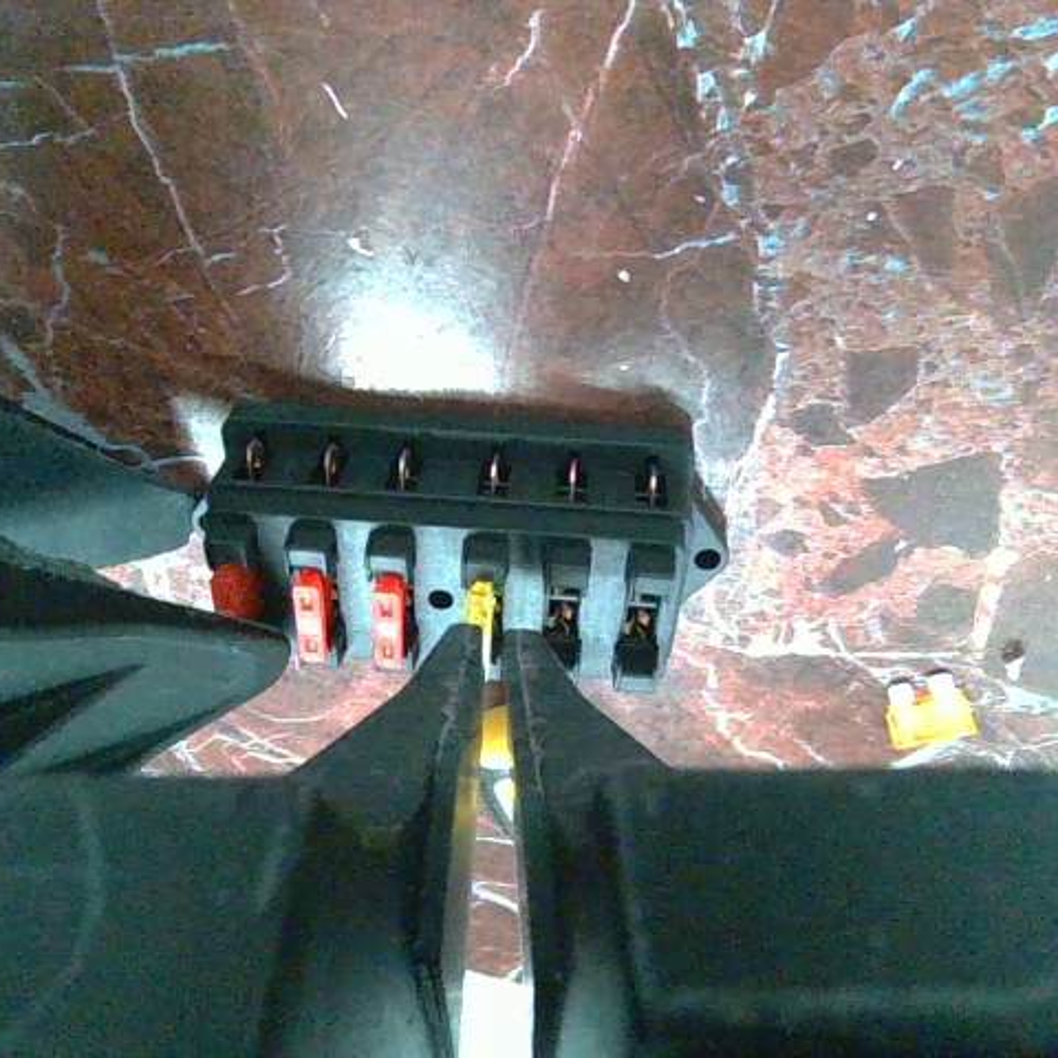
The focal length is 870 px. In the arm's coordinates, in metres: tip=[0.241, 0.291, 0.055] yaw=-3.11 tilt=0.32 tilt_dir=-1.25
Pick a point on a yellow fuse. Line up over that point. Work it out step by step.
Yellow fuse: at (486, 602)
Where the gripper would land: (475, 597)
Error right in the image ≈ 0.002 m
Error up in the image ≈ 0.001 m
Image right, in the arm's axes = (cos(yaw), sin(yaw)) = (cos(-3.11), sin(-3.11)) = (-1.000, -0.032)
Image up, in the arm's axes = (-sin(yaw), cos(yaw)) = (0.032, -1.000)
Move = error right × image right + error up × image up = 0.002 × (-1.000, -0.032) + 0.001 × (0.032, -1.000) = (-0.002, -0.001) m
New position = tip + move = (0.241, 0.291) + (-0.002, -0.001) = (0.239, 0.290) m
Distance to move = √((-0.002)² + (-0.001)²) = 0.002 m
Lined up before moving (within 0.02 m)? 0.002 < 0.02, so yes
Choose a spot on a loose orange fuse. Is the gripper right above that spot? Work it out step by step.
Loose orange fuse: at (929, 713)
Where the gripper would land: (475, 597)
Error right in the image ≈ 0.102 m
Error up in the image ≈ -0.050 m
Image right, in the arm's axes = (cos(yaw), sin(yaw)) = (cos(-3.11), sin(-3.11)) = (-1.000, -0.032)
Image up, in the arm's axes = (-sin(yaw), cos(yaw)) = (0.032, -1.000)
Move = error right × image right + error up × image up = 0.102 × (-1.000, -0.032) + (-0.050) × (0.032, -1.000) = (-0.104, 0.047) m
New position = tip + move = (0.241, 0.291) + (-0.104, 0.047) = (0.137, 0.338) m
Distance to move = √((-0.104)² + 0.047²) = 0.114 m
Lined up (within 0.02 m)? 0.114 ≥ 0.02, so no
